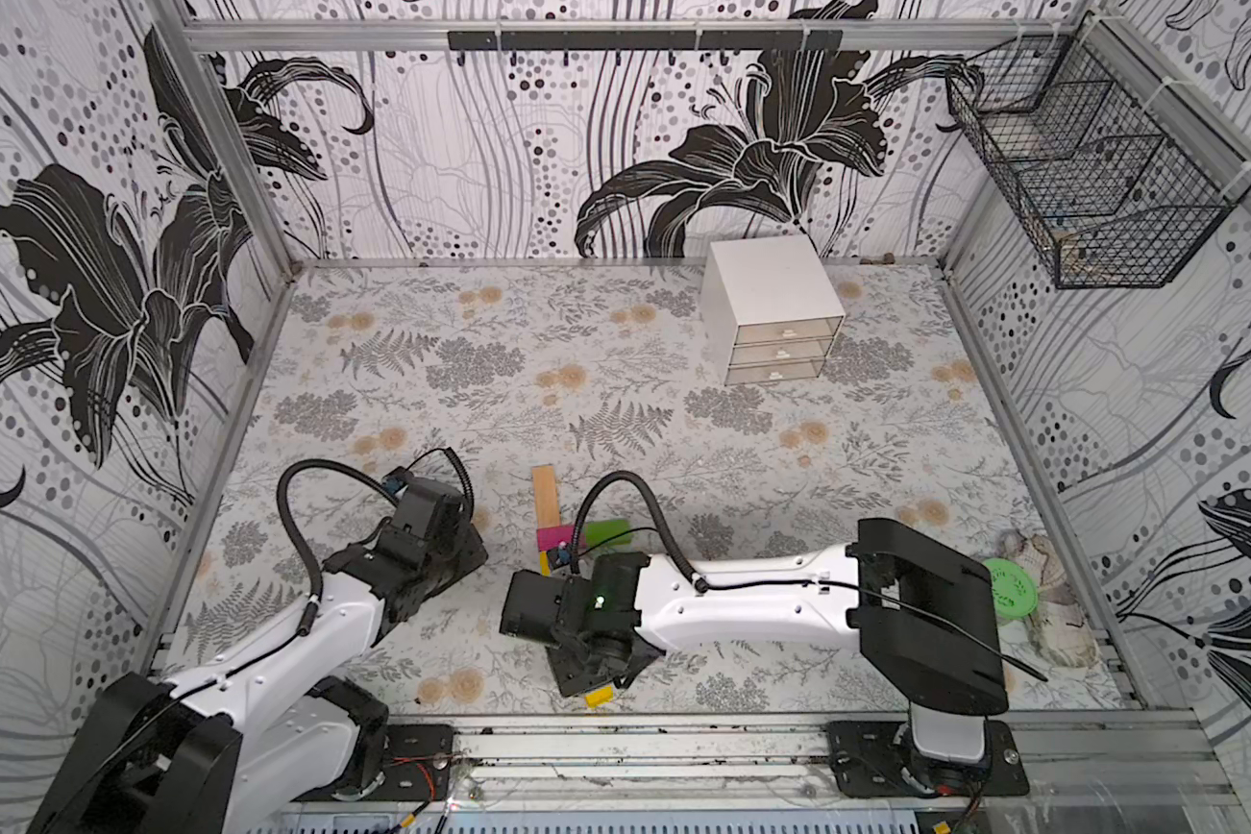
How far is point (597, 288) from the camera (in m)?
1.199
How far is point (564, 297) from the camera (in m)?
1.196
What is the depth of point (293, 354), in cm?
111.8
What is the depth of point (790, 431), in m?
1.020
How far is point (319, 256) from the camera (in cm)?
126.7
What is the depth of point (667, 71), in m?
1.010
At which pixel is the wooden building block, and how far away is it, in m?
(546, 484), 0.956 m
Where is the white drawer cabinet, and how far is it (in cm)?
(772, 308), 98.1 cm
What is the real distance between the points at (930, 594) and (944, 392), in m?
0.648
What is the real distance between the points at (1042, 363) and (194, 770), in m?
1.130
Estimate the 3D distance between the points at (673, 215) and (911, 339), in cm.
43.8
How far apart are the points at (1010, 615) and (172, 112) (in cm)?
122.9
